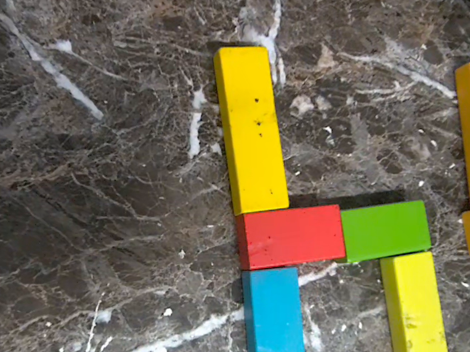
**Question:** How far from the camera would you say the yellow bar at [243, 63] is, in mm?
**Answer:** The depth is 238 mm.

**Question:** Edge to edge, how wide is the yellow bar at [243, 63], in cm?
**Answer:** I'd put it at 3.2 cm.

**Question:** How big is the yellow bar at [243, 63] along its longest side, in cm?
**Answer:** 8.9 cm or so.

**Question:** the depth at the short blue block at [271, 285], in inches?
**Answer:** Close to 9.0 in.

